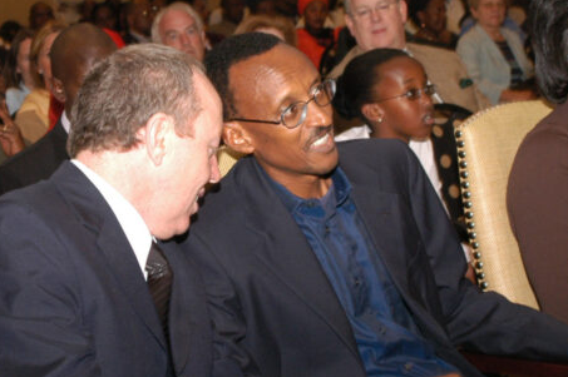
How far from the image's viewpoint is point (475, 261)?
2.97m

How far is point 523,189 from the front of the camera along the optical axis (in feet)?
8.98

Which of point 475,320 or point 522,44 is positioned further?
point 522,44

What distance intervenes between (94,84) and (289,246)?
613 mm

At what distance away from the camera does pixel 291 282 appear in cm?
234

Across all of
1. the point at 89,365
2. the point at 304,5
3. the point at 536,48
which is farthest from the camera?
the point at 304,5

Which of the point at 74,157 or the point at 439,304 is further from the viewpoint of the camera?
the point at 439,304

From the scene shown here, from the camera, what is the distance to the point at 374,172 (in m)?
2.58

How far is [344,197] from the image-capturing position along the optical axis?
2.50m

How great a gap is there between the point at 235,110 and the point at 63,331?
2.75 feet

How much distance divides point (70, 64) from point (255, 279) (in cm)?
178

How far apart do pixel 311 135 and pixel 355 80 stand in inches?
59.1

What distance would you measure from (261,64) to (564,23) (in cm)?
85

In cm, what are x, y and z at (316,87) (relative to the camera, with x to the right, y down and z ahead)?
(6, -20, 242)

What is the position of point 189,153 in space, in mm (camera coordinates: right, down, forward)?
(-148, -55, 1922)

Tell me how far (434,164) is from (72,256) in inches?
91.0

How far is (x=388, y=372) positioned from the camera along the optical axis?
96.0 inches

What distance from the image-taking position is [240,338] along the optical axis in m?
2.31

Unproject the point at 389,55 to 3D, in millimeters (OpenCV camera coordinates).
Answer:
(333, -420, 3851)

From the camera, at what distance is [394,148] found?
2.64 metres

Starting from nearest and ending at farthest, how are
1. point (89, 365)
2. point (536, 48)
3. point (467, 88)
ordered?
point (89, 365) < point (536, 48) < point (467, 88)

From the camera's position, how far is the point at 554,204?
2.68 metres

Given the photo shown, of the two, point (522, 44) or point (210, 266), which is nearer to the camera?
point (210, 266)
